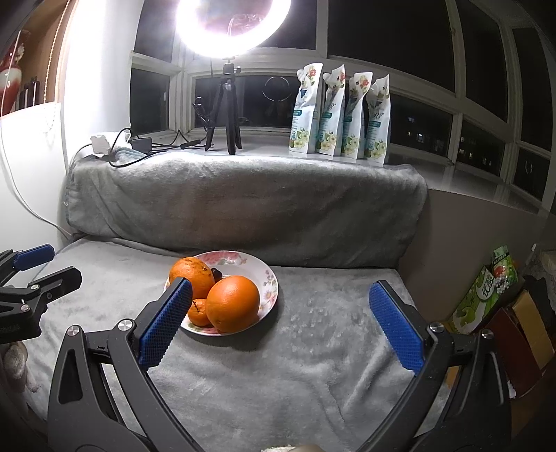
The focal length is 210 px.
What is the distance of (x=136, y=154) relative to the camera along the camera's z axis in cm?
35.7

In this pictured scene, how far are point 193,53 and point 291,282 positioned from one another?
1.168 m

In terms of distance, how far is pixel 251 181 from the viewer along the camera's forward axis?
1.097ft

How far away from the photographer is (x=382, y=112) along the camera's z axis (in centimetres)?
42.3

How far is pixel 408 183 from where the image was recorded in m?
0.324

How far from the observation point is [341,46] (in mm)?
789

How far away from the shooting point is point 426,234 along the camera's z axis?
36.7cm

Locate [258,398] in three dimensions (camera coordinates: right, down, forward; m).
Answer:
(-0.024, 0.201, 0.176)

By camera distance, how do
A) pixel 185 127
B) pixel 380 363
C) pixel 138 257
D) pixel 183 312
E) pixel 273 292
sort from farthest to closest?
pixel 185 127 → pixel 138 257 → pixel 273 292 → pixel 380 363 → pixel 183 312

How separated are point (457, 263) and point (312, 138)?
19.28 inches

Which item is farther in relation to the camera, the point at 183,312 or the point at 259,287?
the point at 259,287

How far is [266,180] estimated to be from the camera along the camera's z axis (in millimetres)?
334

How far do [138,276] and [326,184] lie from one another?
1.251ft

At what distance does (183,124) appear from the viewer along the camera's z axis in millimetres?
987

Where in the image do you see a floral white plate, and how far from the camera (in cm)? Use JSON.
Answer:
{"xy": [269, 278], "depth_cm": 33.3}

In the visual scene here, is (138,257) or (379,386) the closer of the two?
(379,386)

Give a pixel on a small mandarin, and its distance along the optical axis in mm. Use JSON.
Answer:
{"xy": [197, 312], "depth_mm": 239}

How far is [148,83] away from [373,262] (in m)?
1.104

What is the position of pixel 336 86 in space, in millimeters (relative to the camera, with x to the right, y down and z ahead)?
(135, -312, 422)
